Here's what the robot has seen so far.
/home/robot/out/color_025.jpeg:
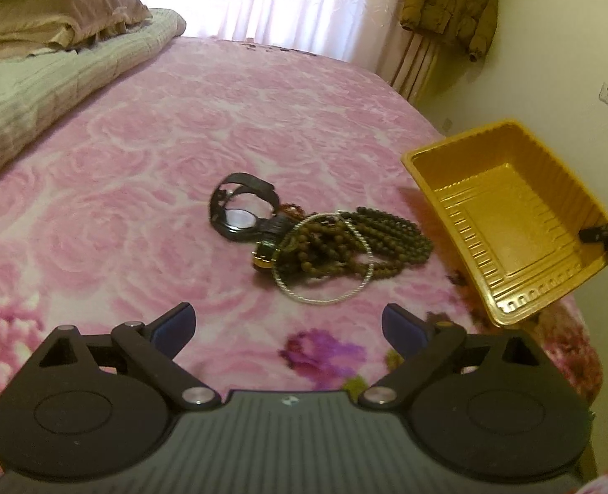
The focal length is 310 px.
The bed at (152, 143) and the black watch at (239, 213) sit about 176 mm from each other.
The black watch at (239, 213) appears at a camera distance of 286 mm.
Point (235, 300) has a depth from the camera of 218 mm.
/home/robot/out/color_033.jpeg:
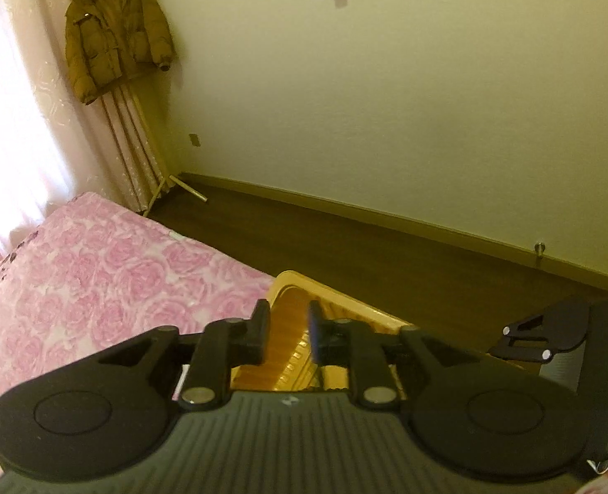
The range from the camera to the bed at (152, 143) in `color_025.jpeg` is 346 mm.
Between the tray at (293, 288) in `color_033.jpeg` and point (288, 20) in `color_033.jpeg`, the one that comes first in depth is the tray at (293, 288) in `color_033.jpeg`.
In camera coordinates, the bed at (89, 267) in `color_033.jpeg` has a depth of 608 mm.
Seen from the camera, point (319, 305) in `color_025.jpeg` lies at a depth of 236 mm.
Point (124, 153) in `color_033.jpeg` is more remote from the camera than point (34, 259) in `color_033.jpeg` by 837 mm.
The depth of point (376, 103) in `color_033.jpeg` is 1018 mm.
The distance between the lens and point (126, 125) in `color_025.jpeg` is 363 mm.
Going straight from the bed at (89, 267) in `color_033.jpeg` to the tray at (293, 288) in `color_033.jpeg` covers 593 mm.
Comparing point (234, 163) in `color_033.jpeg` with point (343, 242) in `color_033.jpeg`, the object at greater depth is point (234, 163) in `color_033.jpeg`.
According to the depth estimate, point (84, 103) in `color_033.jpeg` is 1130 mm from the camera.
